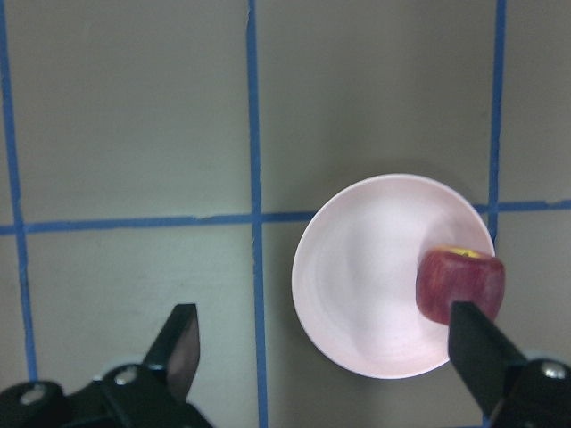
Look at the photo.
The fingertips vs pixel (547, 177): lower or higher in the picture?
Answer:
lower
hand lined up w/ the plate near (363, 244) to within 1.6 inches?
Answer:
no
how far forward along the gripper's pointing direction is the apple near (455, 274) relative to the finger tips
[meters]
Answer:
0.192 meters
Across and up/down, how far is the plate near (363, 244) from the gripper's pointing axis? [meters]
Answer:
right 0.054 meters, down 0.047 meters
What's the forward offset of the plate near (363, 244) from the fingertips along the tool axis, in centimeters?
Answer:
25.6 centimeters
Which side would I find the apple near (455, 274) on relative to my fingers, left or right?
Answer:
right
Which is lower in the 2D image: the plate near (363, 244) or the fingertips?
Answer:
the fingertips
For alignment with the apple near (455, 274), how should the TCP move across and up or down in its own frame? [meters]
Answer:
right 0.123 meters, down 0.054 meters
